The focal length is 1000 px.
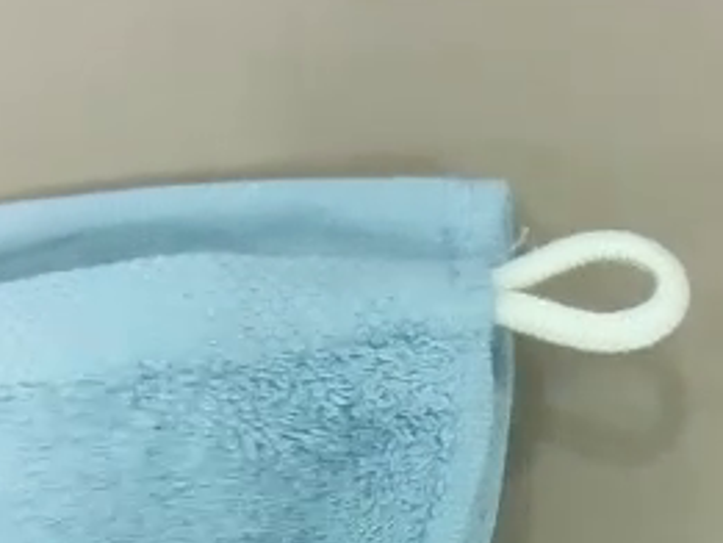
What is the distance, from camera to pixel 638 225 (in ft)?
0.577

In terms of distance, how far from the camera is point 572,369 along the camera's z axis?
174 millimetres

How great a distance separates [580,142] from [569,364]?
4.0cm

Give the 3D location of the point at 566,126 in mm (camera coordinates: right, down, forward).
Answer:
(36, -27, 176)

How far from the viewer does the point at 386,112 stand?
0.176 meters

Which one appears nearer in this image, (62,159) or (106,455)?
(106,455)

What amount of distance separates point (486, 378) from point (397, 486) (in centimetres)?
2.1

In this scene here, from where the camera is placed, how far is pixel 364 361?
150 millimetres

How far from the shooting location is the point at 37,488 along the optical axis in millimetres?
154

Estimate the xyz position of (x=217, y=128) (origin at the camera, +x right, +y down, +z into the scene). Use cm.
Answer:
(-2.5, -2.5, 17.5)

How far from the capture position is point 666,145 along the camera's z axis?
177 millimetres

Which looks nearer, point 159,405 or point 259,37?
point 159,405

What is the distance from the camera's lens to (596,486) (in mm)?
174

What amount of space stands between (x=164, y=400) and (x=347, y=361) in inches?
1.14

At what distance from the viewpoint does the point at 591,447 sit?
0.573ft

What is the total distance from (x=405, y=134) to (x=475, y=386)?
5.1cm

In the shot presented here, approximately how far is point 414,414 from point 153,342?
0.041 meters

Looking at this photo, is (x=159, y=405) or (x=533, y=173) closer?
(x=159, y=405)

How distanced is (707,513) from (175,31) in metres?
0.131

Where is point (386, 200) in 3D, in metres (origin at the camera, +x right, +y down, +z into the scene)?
(0.004, -0.011, 0.157)

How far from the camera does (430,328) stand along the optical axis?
0.149m
